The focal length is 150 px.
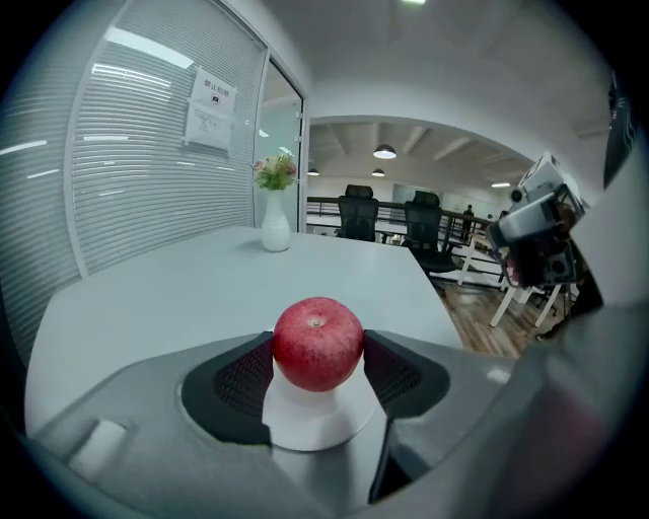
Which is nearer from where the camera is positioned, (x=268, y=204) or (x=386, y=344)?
(x=386, y=344)

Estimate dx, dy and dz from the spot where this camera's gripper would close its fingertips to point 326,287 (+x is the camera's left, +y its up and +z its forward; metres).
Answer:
(0.001, -0.009, 0.209)

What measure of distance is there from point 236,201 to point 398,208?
1936 mm

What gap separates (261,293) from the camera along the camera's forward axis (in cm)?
28.5

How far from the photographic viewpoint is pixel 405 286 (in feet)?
1.087

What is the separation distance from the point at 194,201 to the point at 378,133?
4.222 m

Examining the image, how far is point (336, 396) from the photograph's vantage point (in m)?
0.117

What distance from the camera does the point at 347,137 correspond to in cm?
337.2

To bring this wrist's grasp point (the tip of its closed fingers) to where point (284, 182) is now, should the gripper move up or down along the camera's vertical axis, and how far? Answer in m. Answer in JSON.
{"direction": "up", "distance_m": 0.289}

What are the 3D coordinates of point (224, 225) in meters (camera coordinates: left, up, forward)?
(0.649, 0.215, 0.900)

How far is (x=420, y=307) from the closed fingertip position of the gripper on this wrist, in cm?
23.5

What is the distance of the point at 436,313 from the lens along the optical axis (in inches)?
9.32

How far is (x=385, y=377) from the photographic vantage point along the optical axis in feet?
0.216

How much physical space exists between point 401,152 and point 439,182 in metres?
1.319

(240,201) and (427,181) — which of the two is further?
(427,181)

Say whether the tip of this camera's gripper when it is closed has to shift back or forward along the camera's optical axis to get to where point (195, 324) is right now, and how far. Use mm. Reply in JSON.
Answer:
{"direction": "forward", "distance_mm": 77}

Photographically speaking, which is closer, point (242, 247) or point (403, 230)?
point (242, 247)

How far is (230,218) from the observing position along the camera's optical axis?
0.942 meters

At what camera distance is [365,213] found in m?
1.844

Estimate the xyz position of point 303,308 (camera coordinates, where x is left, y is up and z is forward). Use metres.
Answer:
(0.013, -0.034, 0.099)

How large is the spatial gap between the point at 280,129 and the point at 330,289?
1836mm

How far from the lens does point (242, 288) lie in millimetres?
296

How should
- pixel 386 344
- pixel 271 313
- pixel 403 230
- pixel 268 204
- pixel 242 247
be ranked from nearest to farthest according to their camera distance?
pixel 386 344, pixel 271 313, pixel 268 204, pixel 242 247, pixel 403 230

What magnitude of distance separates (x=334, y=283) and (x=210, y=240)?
0.640 meters

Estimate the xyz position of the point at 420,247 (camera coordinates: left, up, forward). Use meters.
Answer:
(-1.207, 0.125, 1.705)

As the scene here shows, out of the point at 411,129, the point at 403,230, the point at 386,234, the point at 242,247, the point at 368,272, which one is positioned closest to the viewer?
the point at 368,272

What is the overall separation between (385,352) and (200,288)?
0.364 m
